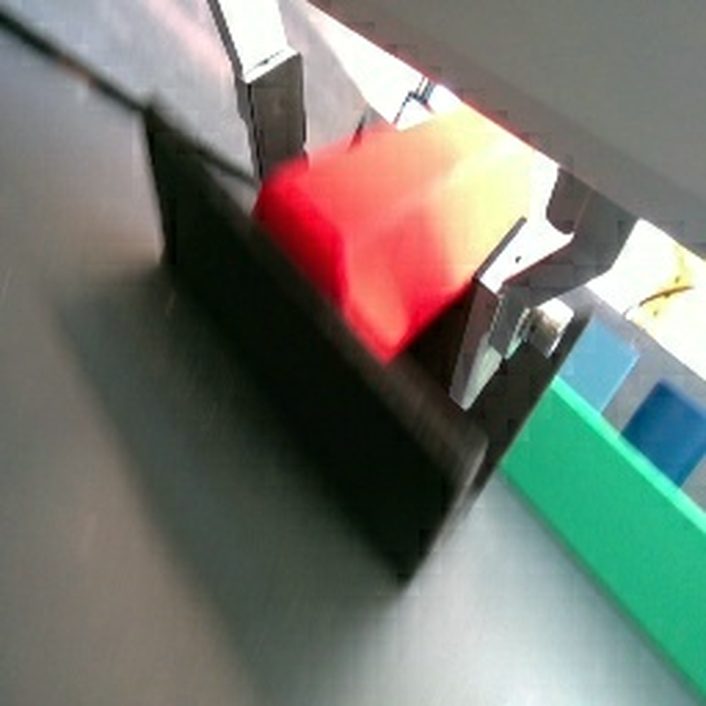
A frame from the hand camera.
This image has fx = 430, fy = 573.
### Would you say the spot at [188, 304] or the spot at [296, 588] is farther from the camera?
spot at [188, 304]

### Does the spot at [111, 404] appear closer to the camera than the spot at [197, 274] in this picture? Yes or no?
Yes.

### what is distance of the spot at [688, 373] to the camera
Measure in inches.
19.5

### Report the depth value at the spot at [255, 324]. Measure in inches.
4.6

